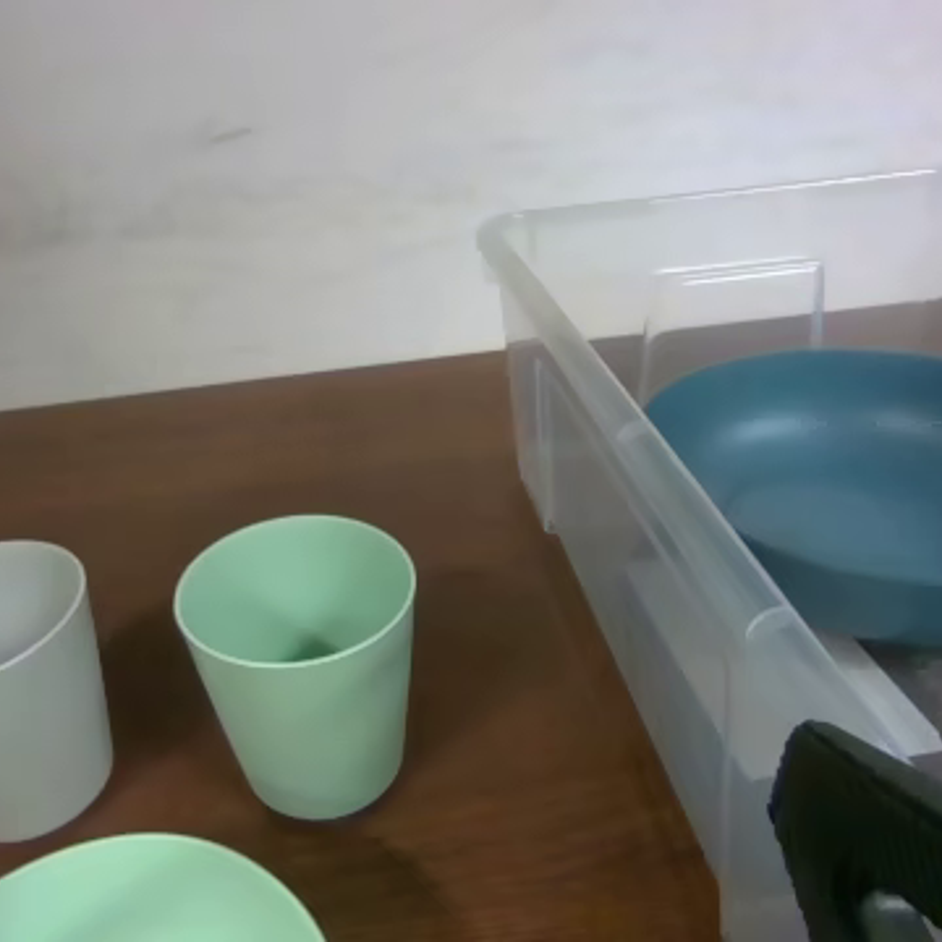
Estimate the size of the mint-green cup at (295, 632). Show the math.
True size ≈ 10.1 cm
Edge pixels: (295, 516), (295, 815)
Apparent size = 815 - 516 = 299 px
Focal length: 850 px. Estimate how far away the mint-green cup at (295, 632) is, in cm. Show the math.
Depth = focal length * true size / apparent size = 850 * 10.1 / 299 = 28.7 cm
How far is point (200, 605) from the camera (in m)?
0.28
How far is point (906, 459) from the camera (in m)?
0.39
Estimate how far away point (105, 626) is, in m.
0.40
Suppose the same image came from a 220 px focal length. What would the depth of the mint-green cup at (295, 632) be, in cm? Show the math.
Depth = focal length * true size / apparent size = 220 * 10.1 / 299 = 7.4 cm
